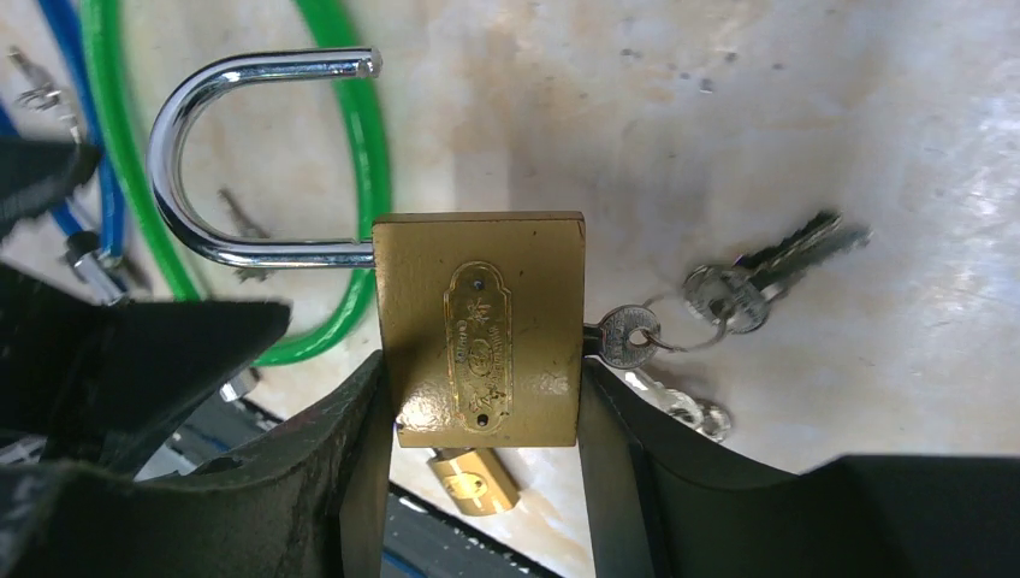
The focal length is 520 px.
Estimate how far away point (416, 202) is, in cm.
18.8
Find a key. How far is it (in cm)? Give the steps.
Position in the image: (737, 289)
Edge pixels: (693, 313), (870, 234)
Size in pixels = √((870 - 693)² + (313 - 234)²) = 194 px
Actual size ≈ 4.7 cm
Distance from the camera = focal length · actual size / size in pixels = 520 · 4.7 / 194 = 12.6 cm
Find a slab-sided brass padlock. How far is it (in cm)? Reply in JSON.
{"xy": [479, 271], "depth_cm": 12.3}
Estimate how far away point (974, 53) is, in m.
0.097
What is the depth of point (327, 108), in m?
0.192
